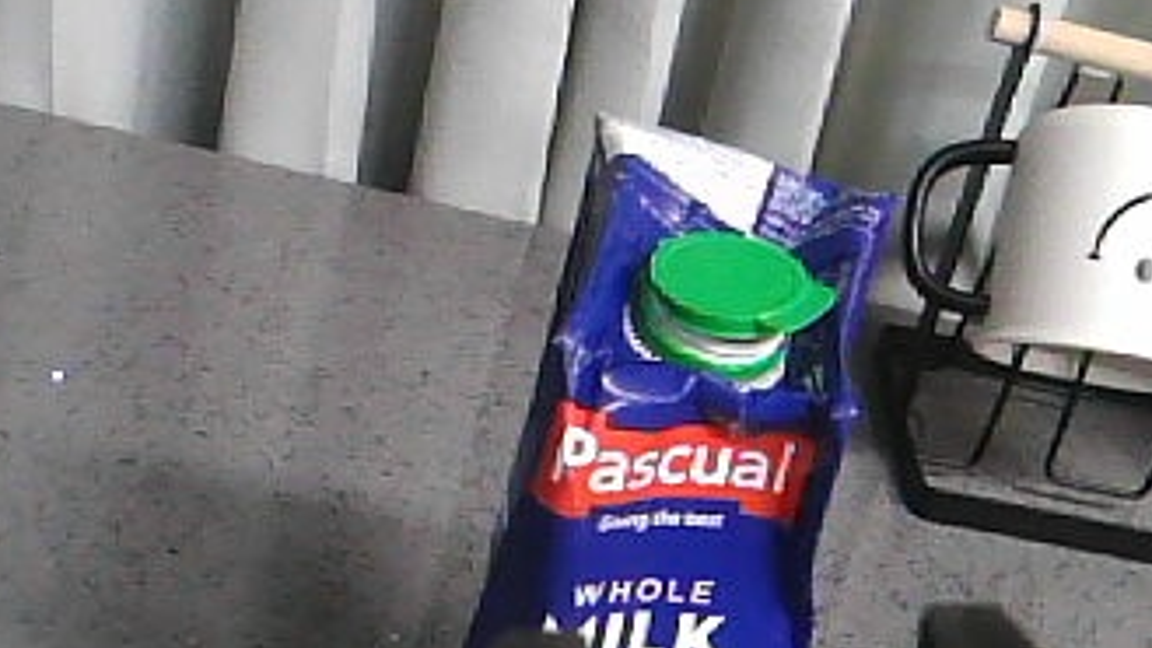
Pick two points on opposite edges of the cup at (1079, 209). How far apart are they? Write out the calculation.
Actual size ≈ 8.4 cm
Edges: (1065, 347), (1091, 107)
Apparent size = √((1091 − 1065)² + (347 − 107)²) = 241 px
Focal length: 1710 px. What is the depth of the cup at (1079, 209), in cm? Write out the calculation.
Distance = focal length × actual size ÷ apparent size = 1710 × 8.4 ÷ 241 = 59.6 cm
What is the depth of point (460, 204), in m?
0.770
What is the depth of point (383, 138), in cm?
78.1
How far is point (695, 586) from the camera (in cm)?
32.6
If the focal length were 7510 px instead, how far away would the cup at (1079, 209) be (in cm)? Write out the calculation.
Distance = focal length × actual size ÷ apparent size = 7510 × 8.4 ÷ 241 = 261.8 cm
